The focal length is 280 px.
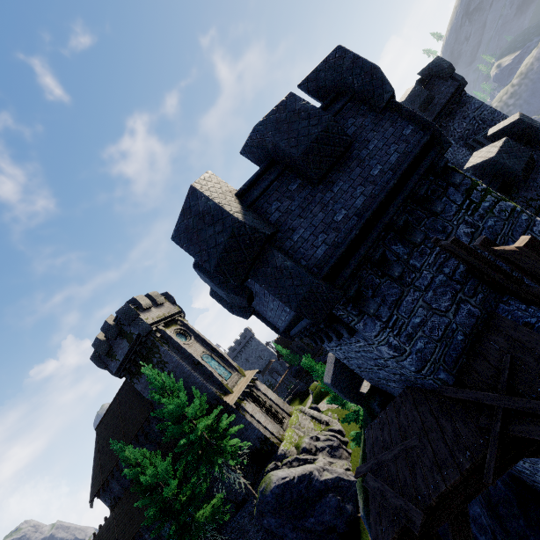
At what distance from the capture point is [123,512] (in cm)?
2879

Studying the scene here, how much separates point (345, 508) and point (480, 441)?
71.3ft

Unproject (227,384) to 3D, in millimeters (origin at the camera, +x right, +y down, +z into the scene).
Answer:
(-4191, 11291, 27975)

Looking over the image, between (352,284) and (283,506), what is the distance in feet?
70.6

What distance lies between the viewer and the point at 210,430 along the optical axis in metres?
20.7

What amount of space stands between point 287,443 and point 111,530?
21.3m

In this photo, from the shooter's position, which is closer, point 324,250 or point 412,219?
point 324,250

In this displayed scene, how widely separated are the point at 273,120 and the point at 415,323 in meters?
5.21

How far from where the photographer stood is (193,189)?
5426 mm

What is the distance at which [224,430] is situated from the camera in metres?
26.9

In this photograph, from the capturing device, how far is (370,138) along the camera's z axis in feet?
21.7

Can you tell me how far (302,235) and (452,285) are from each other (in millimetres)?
3483

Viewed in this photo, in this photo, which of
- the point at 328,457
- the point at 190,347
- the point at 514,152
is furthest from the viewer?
the point at 190,347

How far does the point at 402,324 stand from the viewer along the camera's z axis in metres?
5.78

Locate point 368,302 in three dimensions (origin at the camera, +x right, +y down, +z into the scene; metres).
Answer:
(2.03, 0.65, 5.76)

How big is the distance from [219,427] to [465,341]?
1922 cm

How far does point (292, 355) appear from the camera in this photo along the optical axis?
66.2m

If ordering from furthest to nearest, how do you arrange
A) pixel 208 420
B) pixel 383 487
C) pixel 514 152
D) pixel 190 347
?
pixel 190 347, pixel 208 420, pixel 514 152, pixel 383 487

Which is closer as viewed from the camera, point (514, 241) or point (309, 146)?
point (309, 146)

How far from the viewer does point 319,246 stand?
225 inches

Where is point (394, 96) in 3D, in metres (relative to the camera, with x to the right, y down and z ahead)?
(3.09, -4.32, 6.89)

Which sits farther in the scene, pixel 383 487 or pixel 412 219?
pixel 412 219

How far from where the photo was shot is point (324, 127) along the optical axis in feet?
19.7
